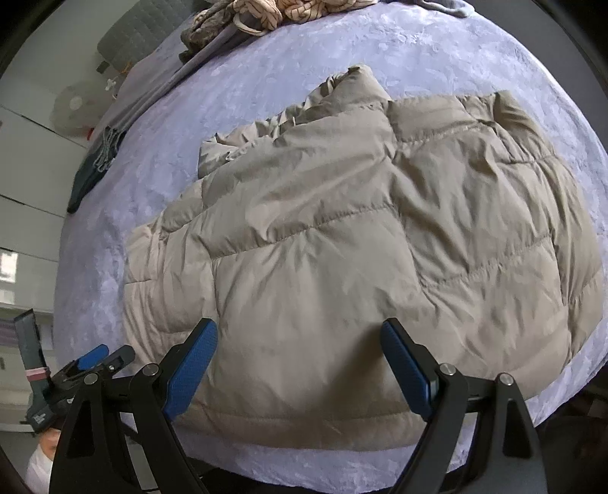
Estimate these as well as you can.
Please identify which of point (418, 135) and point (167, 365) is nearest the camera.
Point (167, 365)
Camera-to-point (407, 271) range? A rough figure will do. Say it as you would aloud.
Five inches
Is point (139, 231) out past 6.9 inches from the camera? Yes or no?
Yes
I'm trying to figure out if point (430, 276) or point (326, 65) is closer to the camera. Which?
Point (430, 276)
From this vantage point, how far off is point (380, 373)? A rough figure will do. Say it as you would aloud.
Four inches
